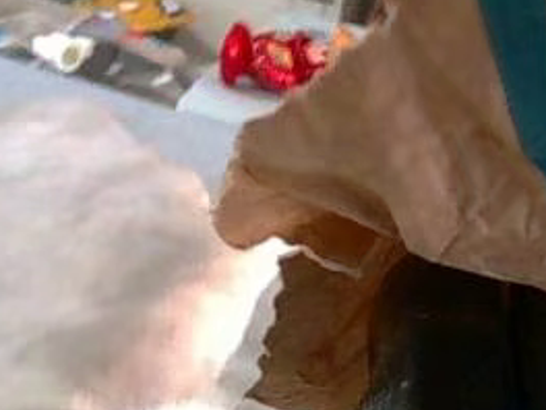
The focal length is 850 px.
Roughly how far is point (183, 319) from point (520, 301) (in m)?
0.243

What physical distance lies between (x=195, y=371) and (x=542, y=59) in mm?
254

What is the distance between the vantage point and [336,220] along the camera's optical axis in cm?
8.5

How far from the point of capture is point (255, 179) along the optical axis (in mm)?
82

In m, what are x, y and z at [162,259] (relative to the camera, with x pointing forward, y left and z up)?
(0.329, 0.040, -0.021)

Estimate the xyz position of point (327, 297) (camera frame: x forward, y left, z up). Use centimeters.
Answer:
(9.6, -0.6, -1.1)

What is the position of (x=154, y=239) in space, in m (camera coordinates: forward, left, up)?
(0.341, 0.045, -0.014)

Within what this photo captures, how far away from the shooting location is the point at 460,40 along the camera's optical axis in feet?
0.217

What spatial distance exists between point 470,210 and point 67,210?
11.84 inches

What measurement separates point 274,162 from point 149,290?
24.1 cm

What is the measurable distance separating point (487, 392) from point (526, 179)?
0.018 meters

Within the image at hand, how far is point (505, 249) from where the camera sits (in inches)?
2.76

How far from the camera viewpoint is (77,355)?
28.4cm

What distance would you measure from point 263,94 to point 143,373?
2.758ft

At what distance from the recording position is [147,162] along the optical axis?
0.395m

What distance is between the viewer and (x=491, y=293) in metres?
0.074

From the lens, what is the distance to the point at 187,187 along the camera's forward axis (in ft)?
1.240

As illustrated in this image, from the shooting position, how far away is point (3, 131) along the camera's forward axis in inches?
16.08
